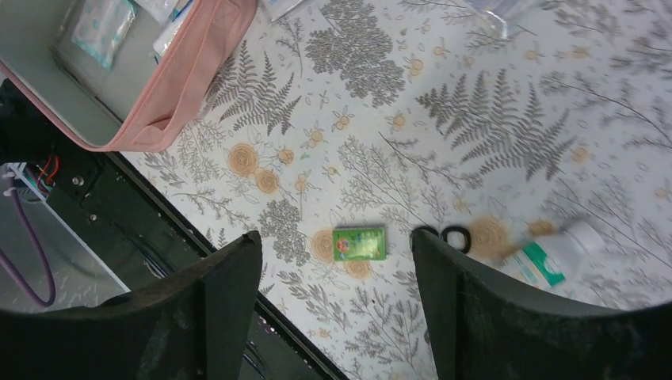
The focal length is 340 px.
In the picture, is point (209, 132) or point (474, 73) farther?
point (209, 132)

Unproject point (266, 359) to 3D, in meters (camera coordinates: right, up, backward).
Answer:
(-0.094, -0.213, -0.440)

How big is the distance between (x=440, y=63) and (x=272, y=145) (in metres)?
0.21

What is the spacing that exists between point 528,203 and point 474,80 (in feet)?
0.45

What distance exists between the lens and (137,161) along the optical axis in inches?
17.92

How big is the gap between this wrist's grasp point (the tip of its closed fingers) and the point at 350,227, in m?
0.25

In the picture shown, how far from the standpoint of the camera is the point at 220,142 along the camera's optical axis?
0.42m

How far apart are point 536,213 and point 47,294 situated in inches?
26.94

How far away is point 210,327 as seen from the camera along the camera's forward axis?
0.09 m

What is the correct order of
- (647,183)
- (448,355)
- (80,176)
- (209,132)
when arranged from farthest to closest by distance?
1. (80,176)
2. (209,132)
3. (647,183)
4. (448,355)

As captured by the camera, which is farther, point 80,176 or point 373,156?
point 80,176

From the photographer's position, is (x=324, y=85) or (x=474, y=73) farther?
(x=324, y=85)

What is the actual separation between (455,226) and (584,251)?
0.12m

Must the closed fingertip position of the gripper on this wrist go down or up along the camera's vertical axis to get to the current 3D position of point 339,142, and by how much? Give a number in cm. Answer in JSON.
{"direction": "up", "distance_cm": 7.7}

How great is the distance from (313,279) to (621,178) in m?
0.34

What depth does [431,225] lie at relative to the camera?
373 millimetres

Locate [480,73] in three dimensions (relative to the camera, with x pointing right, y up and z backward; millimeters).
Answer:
(143, 122, -344)

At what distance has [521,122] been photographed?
1.117 ft

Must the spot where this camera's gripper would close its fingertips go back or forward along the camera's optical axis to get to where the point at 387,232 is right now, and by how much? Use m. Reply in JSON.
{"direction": "forward", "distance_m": 0.236}

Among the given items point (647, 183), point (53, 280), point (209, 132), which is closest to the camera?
point (647, 183)

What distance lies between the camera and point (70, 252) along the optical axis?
0.50 m

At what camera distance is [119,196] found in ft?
1.53

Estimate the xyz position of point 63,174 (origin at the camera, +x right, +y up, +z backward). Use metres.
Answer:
(-0.391, 0.027, -0.480)

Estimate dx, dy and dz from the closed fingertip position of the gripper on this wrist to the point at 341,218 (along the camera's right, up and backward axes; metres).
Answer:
(0.003, -0.011, -0.248)

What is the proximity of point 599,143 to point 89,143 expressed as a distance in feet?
1.73

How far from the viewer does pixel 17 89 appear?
476mm

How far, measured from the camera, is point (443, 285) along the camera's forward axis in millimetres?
105
